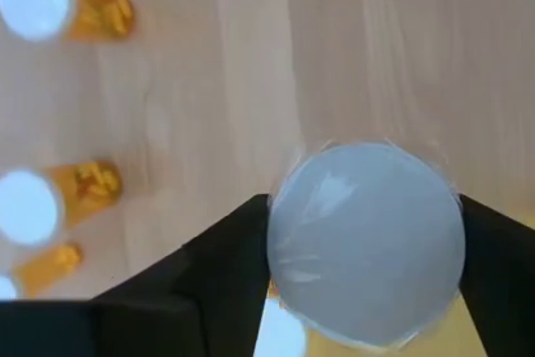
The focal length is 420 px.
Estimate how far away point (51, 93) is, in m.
0.302
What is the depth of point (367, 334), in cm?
9.2
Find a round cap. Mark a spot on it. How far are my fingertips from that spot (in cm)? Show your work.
Where the fingertips would meet: pixel (363, 216), depth: about 11.0 cm
Round cap: pixel (365, 220), depth: about 9.3 cm
Forward = object depth - fingertip depth = 9.3 - 11.0 = -1.7 cm
Right of the fingertips: about -0.1 cm
Down from the fingertips: about -0.2 cm
Total distance = sqrt(forward^2 + right^2 + down^2) = sqrt((-1.7)^2 + (-0.1)^2 + (-0.2)^2) = 1.7 cm
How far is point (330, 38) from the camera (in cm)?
26.6
